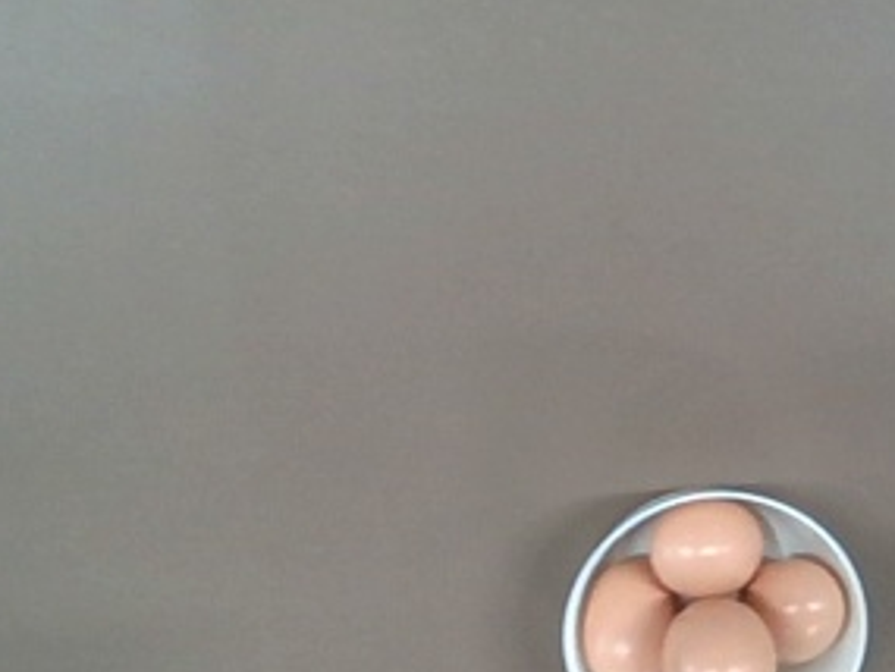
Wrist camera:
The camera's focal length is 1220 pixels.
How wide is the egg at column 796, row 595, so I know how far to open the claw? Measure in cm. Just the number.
3.3

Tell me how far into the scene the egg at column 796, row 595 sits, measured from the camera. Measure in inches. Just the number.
18.5

